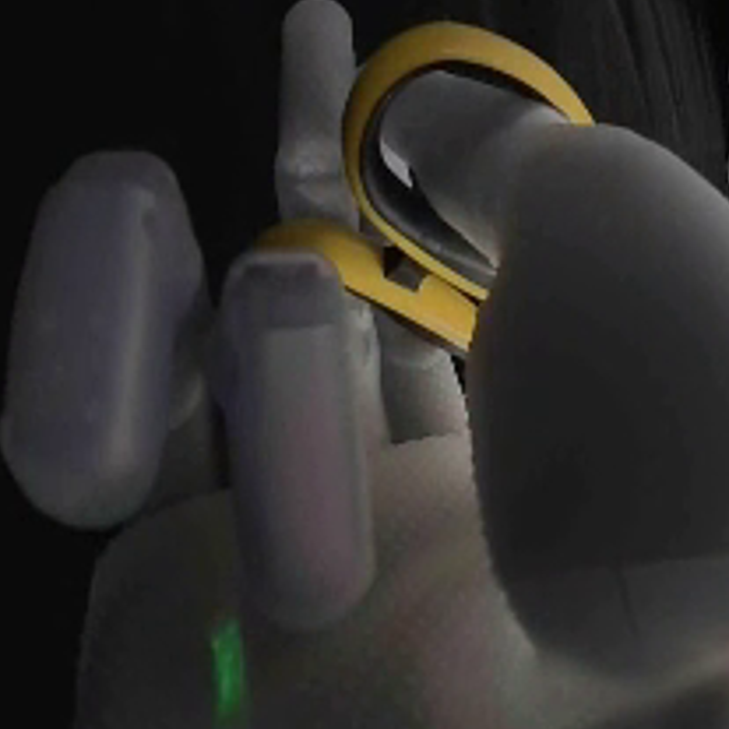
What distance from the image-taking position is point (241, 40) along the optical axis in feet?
1.511

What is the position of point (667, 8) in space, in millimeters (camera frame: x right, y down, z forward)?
(1116, -1038, 1298)

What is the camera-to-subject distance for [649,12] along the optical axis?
3.841 feet

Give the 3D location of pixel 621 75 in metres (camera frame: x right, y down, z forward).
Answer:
(0.664, -0.591, 1.009)

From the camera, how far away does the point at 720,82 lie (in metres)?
1.868

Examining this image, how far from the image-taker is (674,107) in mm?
1311

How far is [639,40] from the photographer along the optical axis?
1.100 metres

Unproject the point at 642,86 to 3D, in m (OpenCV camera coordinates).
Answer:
(0.805, -0.632, 1.113)

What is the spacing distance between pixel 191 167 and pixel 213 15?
127 mm

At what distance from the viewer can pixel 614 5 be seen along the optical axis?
986 millimetres

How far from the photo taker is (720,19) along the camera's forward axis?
1777 millimetres

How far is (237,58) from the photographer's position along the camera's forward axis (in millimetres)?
463

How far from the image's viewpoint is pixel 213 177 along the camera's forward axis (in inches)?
18.45
